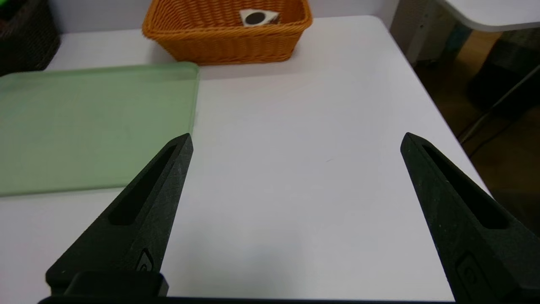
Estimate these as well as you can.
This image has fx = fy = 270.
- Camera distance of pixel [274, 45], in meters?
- That's 0.491 m.
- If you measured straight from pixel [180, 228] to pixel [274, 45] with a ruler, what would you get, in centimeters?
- That's roughly 34.6 cm.
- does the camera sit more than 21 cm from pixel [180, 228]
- Yes
